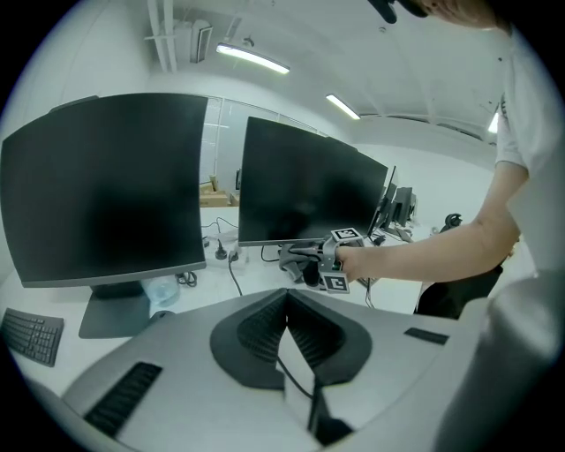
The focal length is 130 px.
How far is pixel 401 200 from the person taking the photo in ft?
3.25

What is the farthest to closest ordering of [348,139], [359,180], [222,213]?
[348,139], [222,213], [359,180]

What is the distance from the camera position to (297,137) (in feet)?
0.94

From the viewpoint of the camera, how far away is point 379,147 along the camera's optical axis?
3201mm

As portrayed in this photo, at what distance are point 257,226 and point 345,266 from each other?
23.3 cm

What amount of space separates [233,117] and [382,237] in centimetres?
295.1

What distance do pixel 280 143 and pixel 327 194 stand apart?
0.657ft

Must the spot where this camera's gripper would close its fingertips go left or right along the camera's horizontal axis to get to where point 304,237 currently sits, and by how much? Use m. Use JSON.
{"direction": "right", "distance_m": 0.053}

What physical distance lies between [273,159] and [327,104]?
4159mm

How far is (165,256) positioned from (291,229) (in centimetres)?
31.2

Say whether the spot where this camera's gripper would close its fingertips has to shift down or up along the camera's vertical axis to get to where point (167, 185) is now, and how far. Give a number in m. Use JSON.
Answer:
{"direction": "up", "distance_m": 0.116}

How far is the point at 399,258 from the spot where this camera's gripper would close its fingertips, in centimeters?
22.2

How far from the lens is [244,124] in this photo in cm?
218.6

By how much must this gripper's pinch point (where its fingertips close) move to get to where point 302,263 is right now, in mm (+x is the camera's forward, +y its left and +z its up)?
(223, -37, -47)

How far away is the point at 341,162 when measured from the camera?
35.6 centimetres

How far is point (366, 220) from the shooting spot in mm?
509

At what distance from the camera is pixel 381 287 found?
417mm

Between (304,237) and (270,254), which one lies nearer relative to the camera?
(304,237)

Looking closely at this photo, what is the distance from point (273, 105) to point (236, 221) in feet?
9.50

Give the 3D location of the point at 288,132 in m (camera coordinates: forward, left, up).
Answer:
(0.275, -0.007, 0.215)

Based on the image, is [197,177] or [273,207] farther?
[273,207]

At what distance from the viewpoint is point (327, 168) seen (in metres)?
0.35

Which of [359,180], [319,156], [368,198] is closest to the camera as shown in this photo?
[319,156]

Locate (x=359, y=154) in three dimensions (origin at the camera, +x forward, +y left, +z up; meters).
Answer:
(0.368, -0.242, 0.229)

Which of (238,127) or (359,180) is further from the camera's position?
(238,127)

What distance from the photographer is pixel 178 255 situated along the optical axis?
0.667 ft

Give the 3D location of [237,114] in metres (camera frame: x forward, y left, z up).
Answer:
(2.029, 0.898, 2.111)
